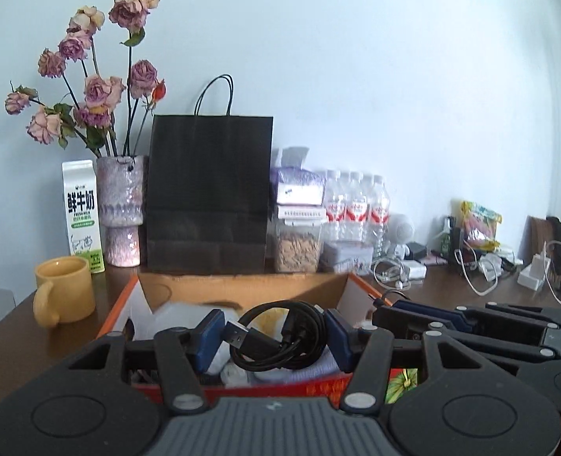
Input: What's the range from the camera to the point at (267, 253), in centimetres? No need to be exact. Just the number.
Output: 65
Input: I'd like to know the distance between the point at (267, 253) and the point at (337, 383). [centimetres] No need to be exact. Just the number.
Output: 45
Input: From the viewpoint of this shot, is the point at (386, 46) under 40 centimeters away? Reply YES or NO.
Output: NO
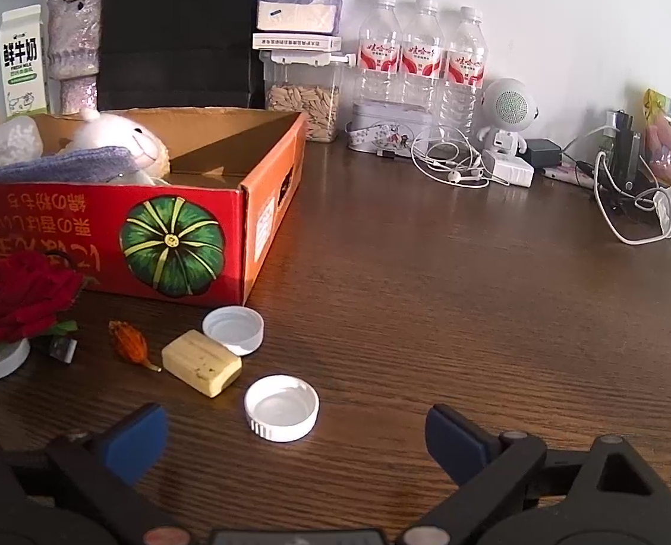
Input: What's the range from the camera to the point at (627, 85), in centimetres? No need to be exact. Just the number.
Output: 57
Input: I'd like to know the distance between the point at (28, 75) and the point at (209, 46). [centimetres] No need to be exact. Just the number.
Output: 31
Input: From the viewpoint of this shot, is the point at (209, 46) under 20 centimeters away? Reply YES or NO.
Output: NO
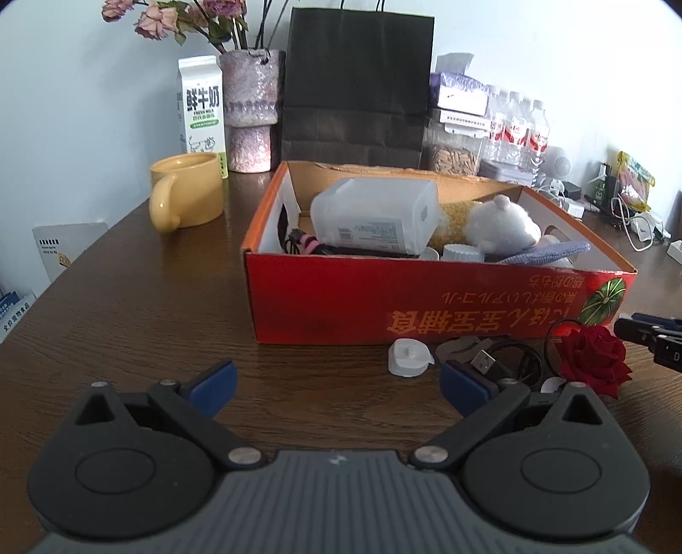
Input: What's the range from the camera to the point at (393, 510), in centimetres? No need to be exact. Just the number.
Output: 4
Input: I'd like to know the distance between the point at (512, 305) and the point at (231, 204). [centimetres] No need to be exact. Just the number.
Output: 38
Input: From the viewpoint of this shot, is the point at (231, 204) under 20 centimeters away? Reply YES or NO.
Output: NO
